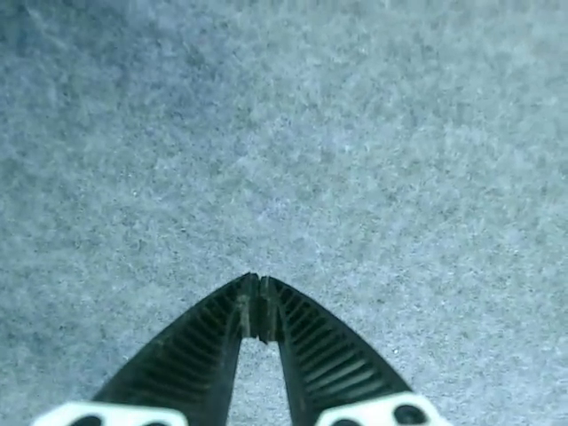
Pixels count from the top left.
(1) At what distance from the camera does the spot at (423, 61) appear in centimetres?
Solution: 17.1 cm.
(2) Report the depth value at the spot at (465, 39). Report lengths in centimetres.
Solution: 17.0 cm.
(3) How far does the camera sit from the spot at (366, 273) in centimetres?
Solution: 19.9 cm.
(4) What depth does the camera see the spot at (183, 272) at in centimetres?
Solution: 19.2 cm.
